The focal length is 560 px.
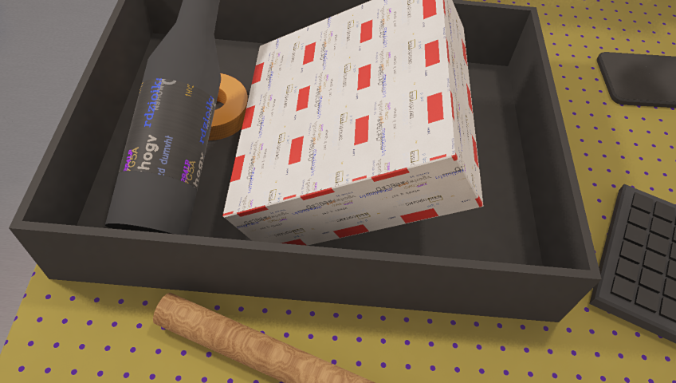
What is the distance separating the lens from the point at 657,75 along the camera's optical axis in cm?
60.6

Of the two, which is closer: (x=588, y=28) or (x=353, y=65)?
(x=353, y=65)

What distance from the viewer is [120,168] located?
41.9cm

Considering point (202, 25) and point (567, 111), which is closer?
point (202, 25)

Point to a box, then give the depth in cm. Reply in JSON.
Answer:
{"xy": [357, 126], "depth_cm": 39.4}

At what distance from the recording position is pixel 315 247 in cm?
37.6

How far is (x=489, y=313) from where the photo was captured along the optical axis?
0.433 meters

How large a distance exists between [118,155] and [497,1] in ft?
1.565

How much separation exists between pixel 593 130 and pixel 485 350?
27.4 cm

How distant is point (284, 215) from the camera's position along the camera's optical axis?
1.324 ft

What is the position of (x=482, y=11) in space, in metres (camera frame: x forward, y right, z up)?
(0.553, 0.144, 0.179)

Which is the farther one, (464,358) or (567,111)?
(567,111)

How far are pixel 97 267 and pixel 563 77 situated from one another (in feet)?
1.644

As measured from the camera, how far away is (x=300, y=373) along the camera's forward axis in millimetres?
377

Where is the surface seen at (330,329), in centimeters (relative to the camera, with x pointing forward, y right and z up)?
(42.2, -0.6, -10.5)

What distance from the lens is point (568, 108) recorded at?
0.579m

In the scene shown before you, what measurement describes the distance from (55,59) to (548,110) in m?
1.537

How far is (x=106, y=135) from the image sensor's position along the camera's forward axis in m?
0.500
